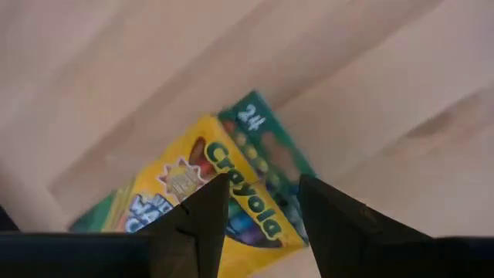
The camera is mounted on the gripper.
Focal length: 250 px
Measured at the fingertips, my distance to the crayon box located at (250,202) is 0.5 in.
